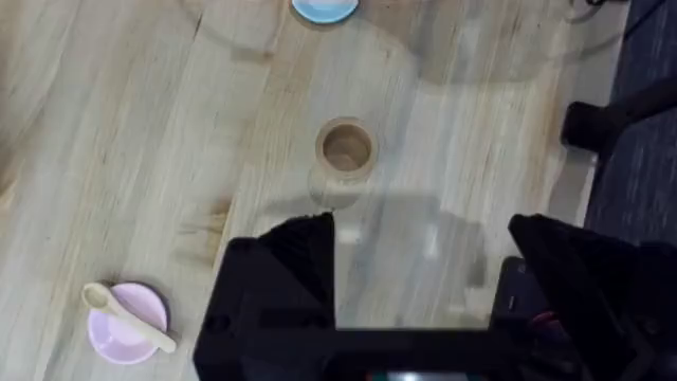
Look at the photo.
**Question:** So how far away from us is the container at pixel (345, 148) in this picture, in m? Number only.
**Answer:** 0.373

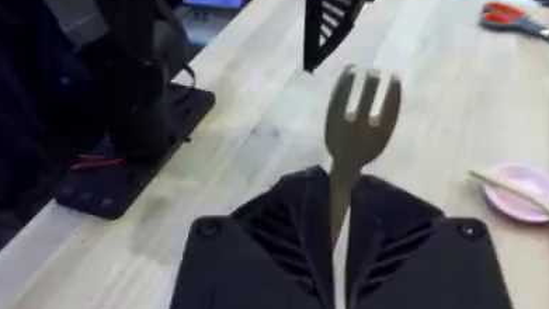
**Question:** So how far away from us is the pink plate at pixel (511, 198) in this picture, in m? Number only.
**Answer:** 0.474

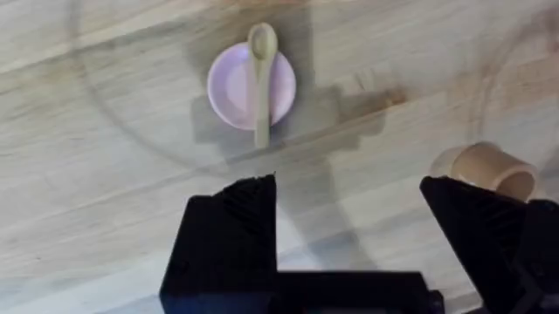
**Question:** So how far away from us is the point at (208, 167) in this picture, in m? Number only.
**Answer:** 0.318

